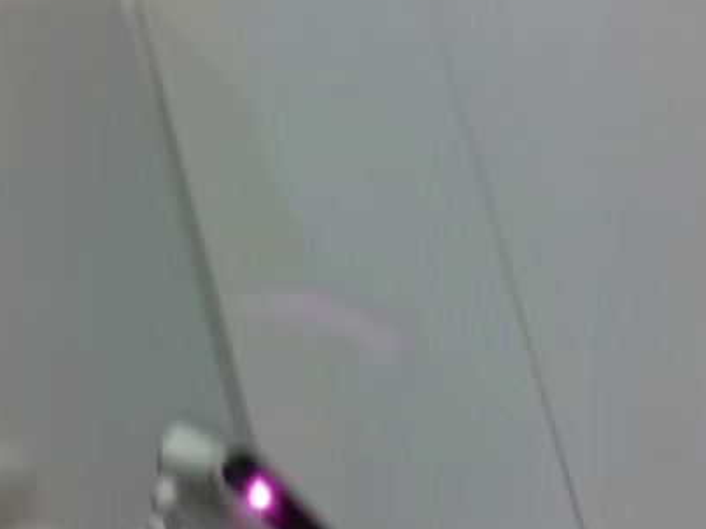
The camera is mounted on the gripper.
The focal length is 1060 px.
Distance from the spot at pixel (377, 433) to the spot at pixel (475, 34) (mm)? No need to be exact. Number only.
398
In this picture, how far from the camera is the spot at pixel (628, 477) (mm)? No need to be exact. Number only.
641
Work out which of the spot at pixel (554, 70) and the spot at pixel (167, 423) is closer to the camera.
spot at pixel (554, 70)
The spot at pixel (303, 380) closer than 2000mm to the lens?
Yes
